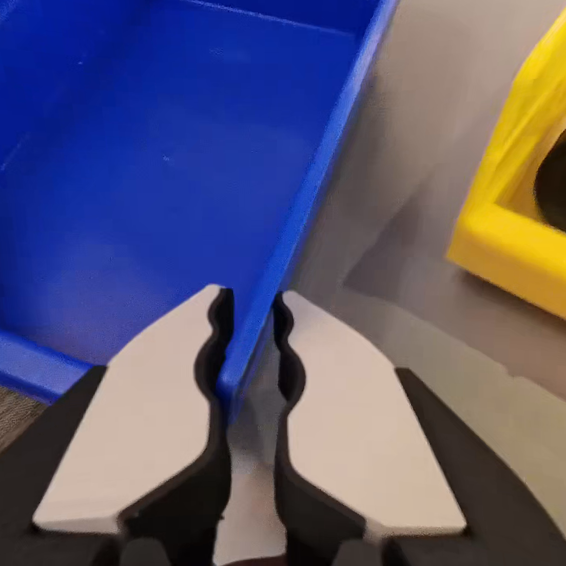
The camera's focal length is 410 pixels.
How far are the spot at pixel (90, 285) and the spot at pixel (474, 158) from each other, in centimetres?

Roughly 22.2 cm.

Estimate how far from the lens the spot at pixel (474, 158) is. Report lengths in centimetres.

Roughly 25.2 cm.

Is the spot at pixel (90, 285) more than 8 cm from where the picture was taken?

Yes.

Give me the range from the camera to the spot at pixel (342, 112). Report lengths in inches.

Roughly 5.4 in.

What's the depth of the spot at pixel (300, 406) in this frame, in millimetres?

Roughly 81 mm.

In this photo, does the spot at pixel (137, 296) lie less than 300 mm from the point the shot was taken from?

Yes.

